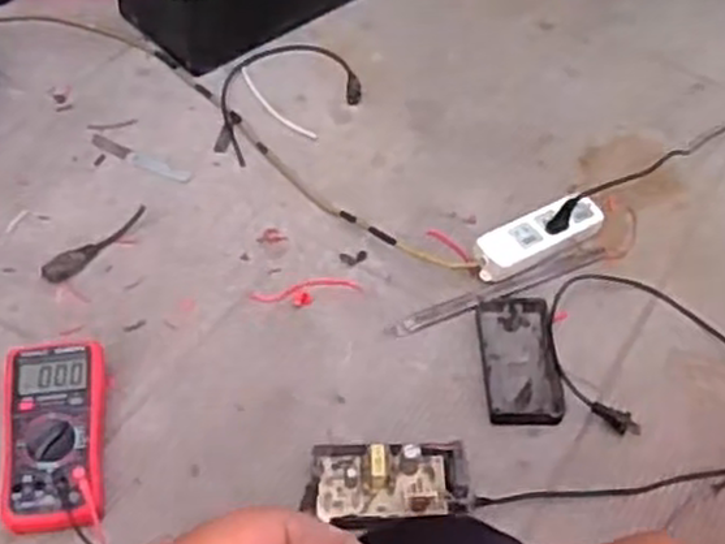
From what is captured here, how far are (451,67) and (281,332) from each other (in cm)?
50.5

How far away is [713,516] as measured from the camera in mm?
919

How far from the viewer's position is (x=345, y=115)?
1.25 m

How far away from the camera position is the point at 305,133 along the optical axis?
122.4 cm

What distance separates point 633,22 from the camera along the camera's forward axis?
1.46m

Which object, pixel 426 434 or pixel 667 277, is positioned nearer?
pixel 426 434

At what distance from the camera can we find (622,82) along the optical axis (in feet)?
4.30

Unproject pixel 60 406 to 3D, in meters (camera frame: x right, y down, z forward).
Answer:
(-0.288, 0.129, 0.913)

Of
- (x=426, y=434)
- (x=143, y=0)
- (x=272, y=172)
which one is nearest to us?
(x=426, y=434)

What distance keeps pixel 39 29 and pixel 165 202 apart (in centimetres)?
37.6

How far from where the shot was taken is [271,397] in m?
0.98

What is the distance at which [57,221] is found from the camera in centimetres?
111.7

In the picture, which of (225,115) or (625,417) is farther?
(225,115)

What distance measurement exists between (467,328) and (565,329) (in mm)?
107

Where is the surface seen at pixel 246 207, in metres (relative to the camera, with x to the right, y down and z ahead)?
(-0.139, -0.078, 1.144)

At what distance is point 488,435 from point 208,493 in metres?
0.28

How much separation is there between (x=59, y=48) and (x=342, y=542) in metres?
1.19

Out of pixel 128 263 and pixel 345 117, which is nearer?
pixel 128 263

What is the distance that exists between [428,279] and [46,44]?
0.64 meters

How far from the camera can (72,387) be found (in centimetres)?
92.7

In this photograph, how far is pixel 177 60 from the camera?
1.29 metres

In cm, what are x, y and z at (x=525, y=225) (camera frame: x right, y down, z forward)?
(19.1, -5.4, 110.2)

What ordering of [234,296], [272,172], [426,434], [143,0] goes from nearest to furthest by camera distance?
[426,434] < [234,296] < [272,172] < [143,0]
